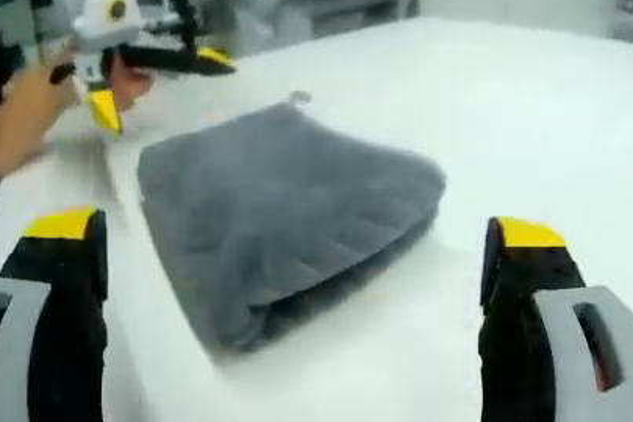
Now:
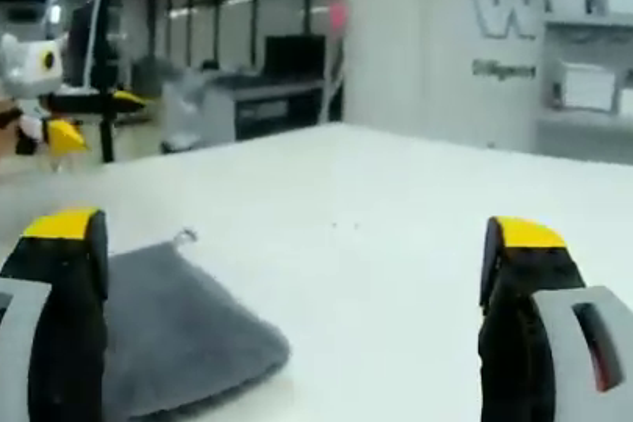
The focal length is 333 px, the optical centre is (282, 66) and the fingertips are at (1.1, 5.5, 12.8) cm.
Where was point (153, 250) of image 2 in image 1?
[267, 111]
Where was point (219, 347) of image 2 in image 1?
[360, 192]
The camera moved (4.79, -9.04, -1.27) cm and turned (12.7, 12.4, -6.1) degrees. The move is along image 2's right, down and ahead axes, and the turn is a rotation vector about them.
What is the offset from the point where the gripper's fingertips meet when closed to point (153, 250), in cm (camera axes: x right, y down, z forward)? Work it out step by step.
Same point in image 1: (267, 111)
Lens distortion: too large to triangulate
Depth by eye ≈ 28.5 cm
Right of the camera ≈ -13.3 cm
Down from the camera ≈ 19.0 cm
Offset = (right, down, depth) - fingertips = (-13.3, 19.0, 28.5) - (1.1, 5.5, 12.8) = (-14.4, 13.5, 15.7) cm
Between the fingers? no
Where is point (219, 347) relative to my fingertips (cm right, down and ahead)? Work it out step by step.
Same point in image 1: (360, 192)
Lens distortion: too large to triangulate
Depth by eye ≈ 16.9 cm
Right of the camera ≈ -4.5 cm
Down from the camera ≈ 20.0 cm
Offset = (right, down, depth) - fingertips = (-4.5, 20.0, 16.9) - (1.1, 5.5, 12.8) = (-5.6, 14.5, 4.1) cm
Between the fingers? no
